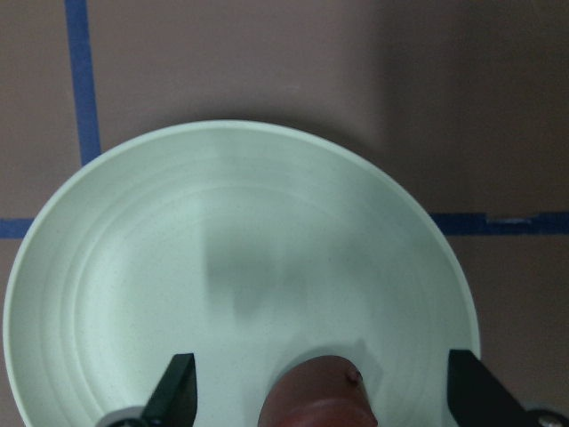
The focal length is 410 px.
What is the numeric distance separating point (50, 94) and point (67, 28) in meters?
0.030

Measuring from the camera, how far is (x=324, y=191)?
0.173 m

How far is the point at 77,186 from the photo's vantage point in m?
0.162

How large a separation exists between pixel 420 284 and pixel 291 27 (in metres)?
0.120

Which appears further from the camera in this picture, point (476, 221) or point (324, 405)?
point (476, 221)

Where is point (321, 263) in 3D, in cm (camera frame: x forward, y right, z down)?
(18.4, 1.5, 2.2)

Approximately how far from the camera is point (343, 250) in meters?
0.181

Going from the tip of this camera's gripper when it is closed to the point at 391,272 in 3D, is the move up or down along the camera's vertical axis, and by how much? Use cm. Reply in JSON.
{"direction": "up", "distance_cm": 3.3}

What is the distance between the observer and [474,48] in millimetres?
168

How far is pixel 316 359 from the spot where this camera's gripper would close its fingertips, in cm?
2.7

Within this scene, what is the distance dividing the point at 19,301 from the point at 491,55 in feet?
0.726

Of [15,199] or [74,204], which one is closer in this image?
[74,204]

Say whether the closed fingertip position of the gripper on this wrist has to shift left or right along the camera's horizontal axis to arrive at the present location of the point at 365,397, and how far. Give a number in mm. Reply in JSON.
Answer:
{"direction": "right", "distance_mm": 20}

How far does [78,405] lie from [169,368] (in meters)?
0.095

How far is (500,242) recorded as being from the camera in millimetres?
180

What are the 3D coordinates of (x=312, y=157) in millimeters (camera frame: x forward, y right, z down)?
(161, 10, -22)

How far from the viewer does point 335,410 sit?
0.511ft

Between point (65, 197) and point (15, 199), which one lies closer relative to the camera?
point (65, 197)

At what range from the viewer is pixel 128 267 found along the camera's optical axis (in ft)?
0.620

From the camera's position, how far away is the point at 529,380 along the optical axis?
19.0 cm

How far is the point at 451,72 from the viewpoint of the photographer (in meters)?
0.171

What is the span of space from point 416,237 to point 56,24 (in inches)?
7.01

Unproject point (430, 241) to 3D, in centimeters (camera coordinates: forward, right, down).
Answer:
(15.7, 5.5, 1.0)

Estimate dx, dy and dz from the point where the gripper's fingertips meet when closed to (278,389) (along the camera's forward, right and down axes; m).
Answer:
(0.018, -0.016, 0.018)

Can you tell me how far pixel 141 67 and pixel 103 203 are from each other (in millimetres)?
61
